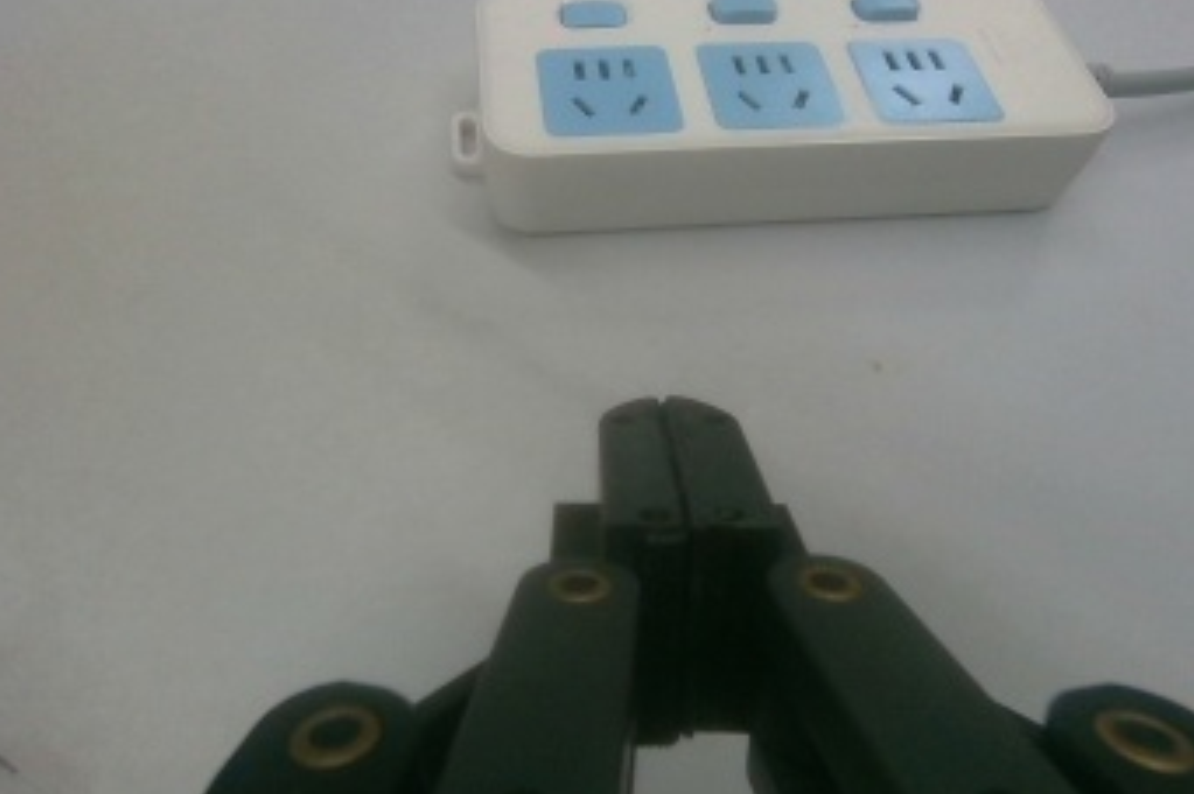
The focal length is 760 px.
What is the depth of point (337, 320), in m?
0.189
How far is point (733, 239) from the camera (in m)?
0.209
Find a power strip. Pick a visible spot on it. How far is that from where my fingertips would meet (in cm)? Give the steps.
Where the fingertips would meet: at (654, 453), depth ≈ 11.2 cm
Power strip: at (782, 96), depth ≈ 19.4 cm
Ahead = object depth - fingertip depth = 19.4 - 11.2 = 8.2 cm
Right of the fingertips ≈ 3.9 cm
Down from the fingertips ≈ -8.7 cm
Total distance = √(ahead² + right² + down²) = √(8.2² + 3.9² + (-8.7)²) = 12.6 cm
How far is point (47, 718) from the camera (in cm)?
14.1
